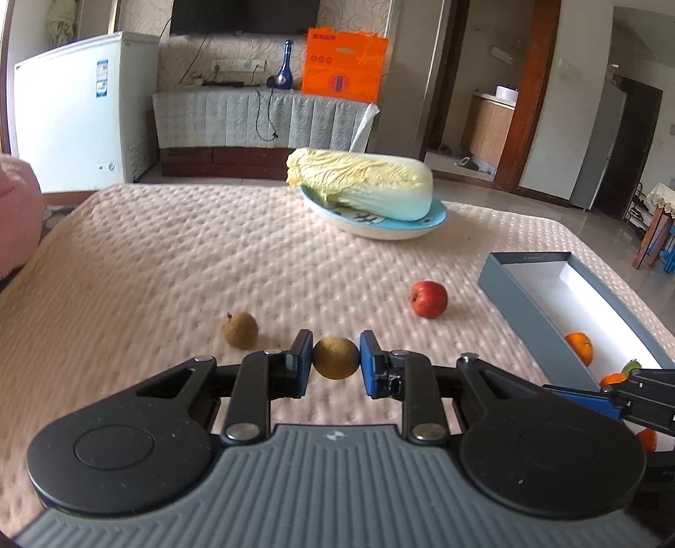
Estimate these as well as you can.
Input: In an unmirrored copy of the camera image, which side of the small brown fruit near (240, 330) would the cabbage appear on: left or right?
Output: right
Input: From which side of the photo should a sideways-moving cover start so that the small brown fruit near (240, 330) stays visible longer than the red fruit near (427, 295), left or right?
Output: right
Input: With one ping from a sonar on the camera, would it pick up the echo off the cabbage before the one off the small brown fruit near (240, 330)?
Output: no
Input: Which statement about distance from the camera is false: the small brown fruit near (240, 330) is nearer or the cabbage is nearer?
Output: the cabbage is nearer
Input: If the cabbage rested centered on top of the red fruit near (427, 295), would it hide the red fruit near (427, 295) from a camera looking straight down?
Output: yes
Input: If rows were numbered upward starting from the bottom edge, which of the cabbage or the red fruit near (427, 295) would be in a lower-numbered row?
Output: the red fruit
